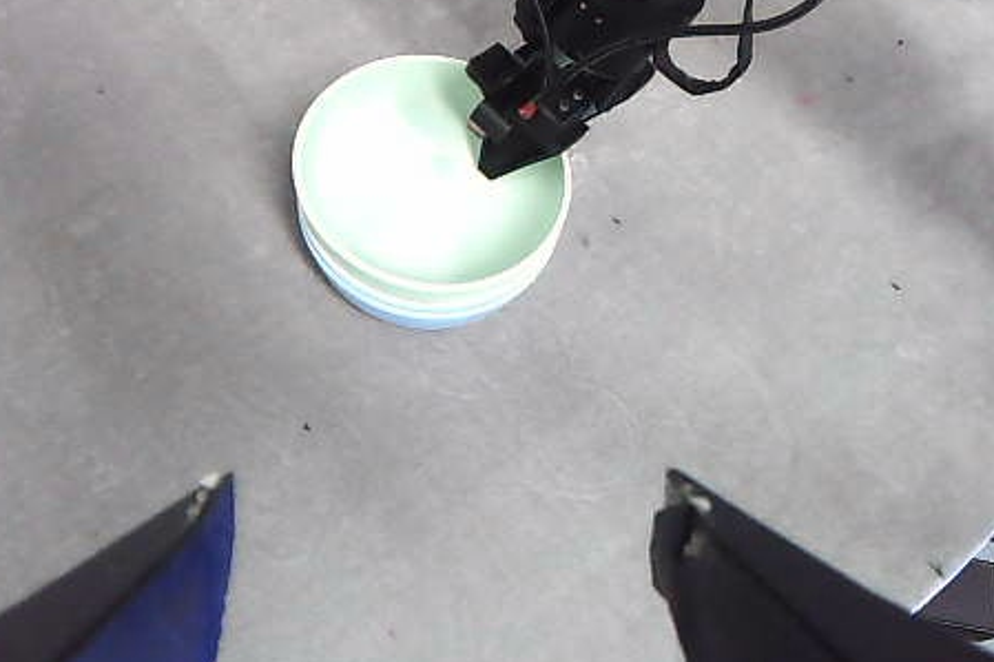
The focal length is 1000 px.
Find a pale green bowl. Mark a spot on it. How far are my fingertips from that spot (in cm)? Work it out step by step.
Where the fingertips would meet: pixel (447, 508), depth ≈ 13.3 cm
Pale green bowl: pixel (399, 204), depth ≈ 54.3 cm
Ahead = object depth - fingertip depth = 54.3 - 13.3 = 41.0 cm
Right of the fingertips ≈ -2.6 cm
Down from the fingertips ≈ -8.1 cm
Distance = √(ahead² + right² + down²) = √(41.0² + (-2.6)² + (-8.1)²) = 41.9 cm
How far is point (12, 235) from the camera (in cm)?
54.1
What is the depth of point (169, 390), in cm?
51.2
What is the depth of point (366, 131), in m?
0.543
